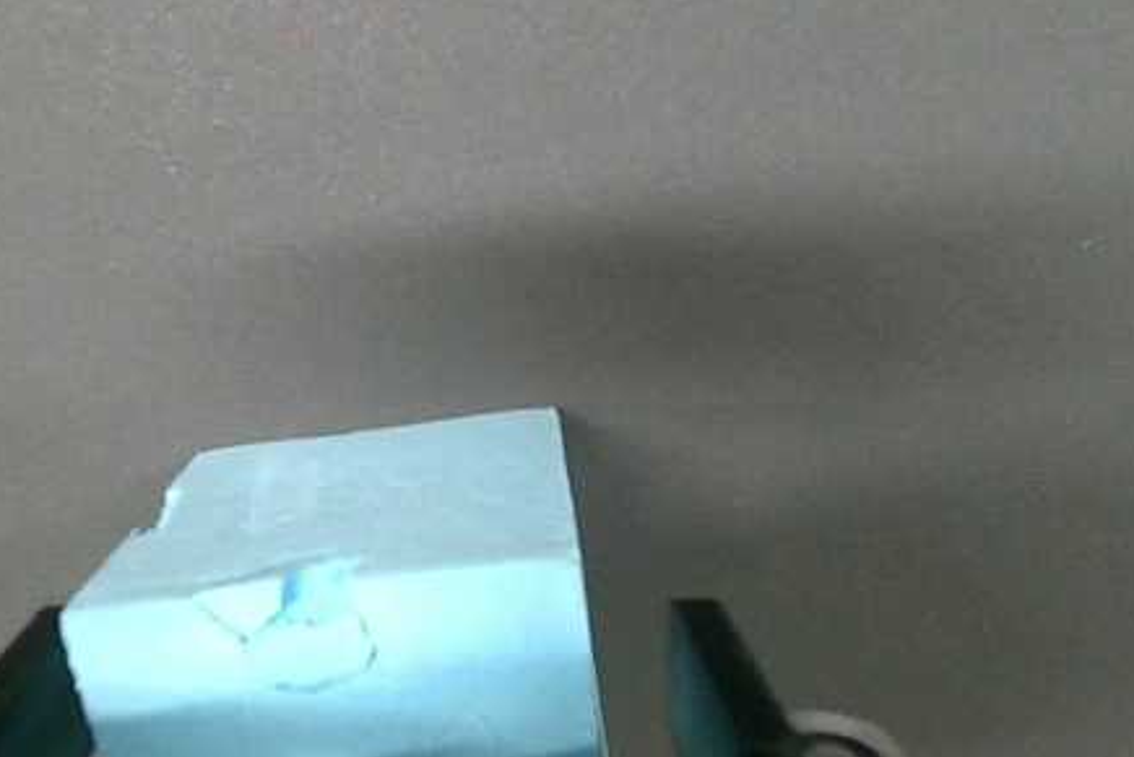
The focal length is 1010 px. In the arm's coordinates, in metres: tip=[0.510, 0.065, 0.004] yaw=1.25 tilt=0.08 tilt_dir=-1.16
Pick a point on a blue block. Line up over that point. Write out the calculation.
Blue block: at (352, 698)
Where the gripper would land: (387, 670)
Error right in the image ~ 0.002 m
Error up in the image ~ 0.022 m (as if seen from straight overhead; perspective puts the point's pixel below the landing spot)
Image right, in the arm's axes = (cos(yaw), sin(yaw)) = (cos(1.25), sin(1.25)) = (0.315, 0.949)
Image up, in the arm's axes = (-sin(yaw), cos(yaw)) = (-0.949, 0.315)
Move = error right * image right + error up * image up = 0.002 * (0.315, 0.949) + 0.022 * (-0.949, 0.315) = (-0.020, 0.009) m
Goal = tip + move = (0.510, 0.065) + (-0.020, 0.009) = (0.490, 0.074) m
Length of the move = sqrt((-0.020)**2 + 0.009**2) = 0.022 m
Lined up already (within 0.02 m)? 0.022 >= 0.02, so no
